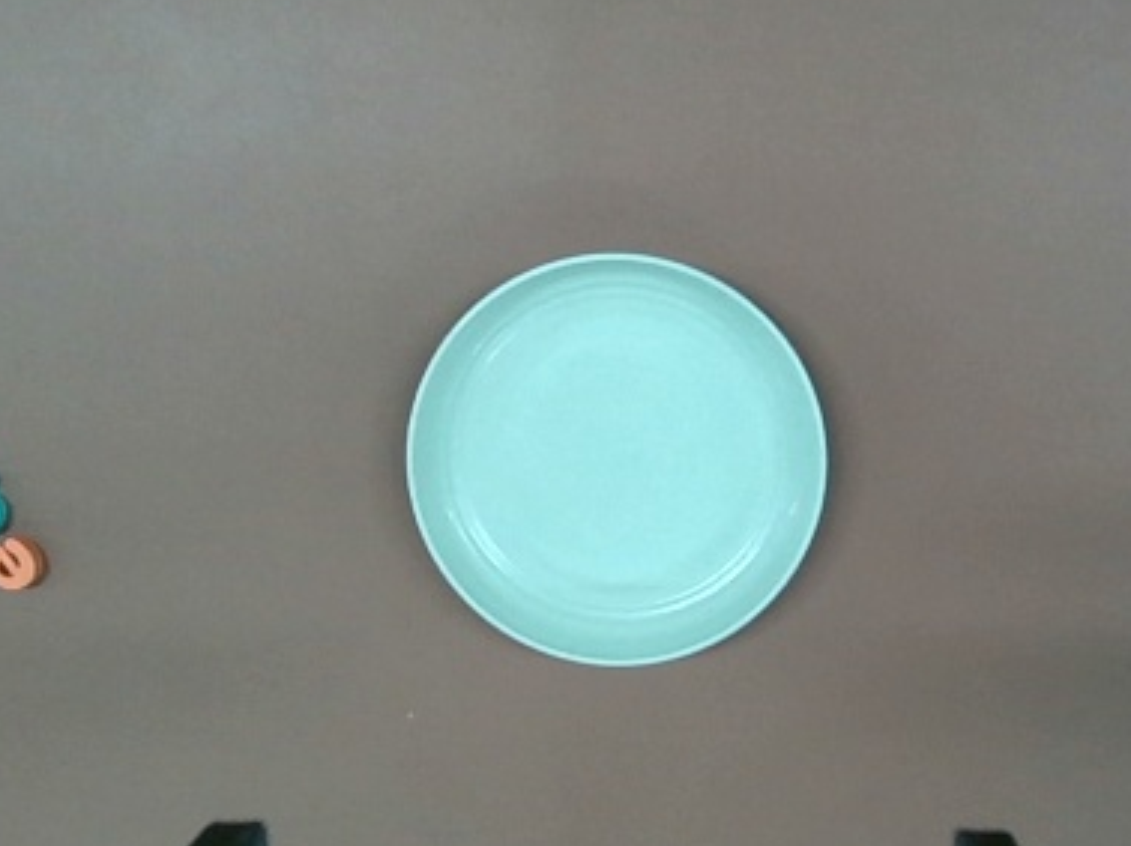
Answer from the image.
Query: Please check if the blue plate at <614, 443>'s width goes beyond 130 millimetres. Yes or no?
Result: yes
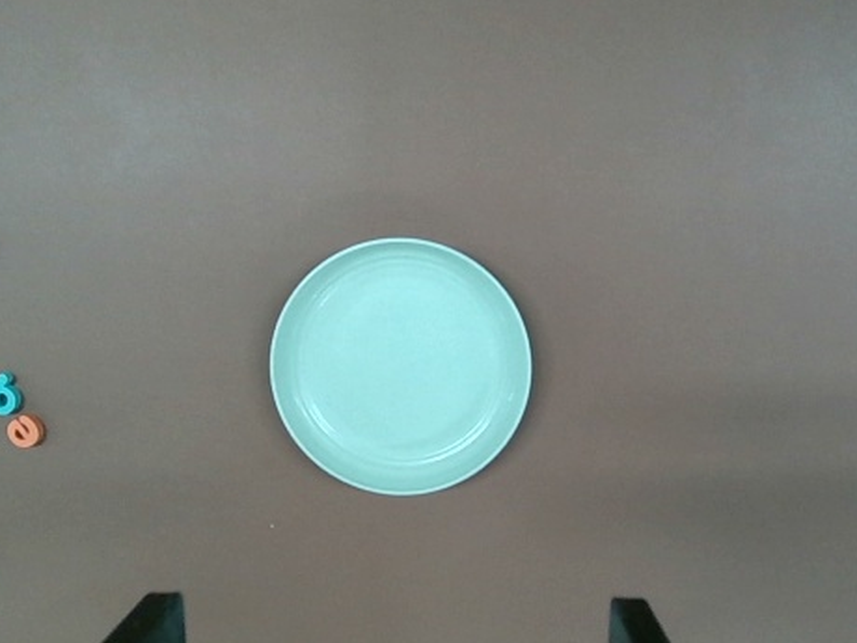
Query: Please check if the green plate's width goes beyond 300 millimetres. Yes or no?
Result: no
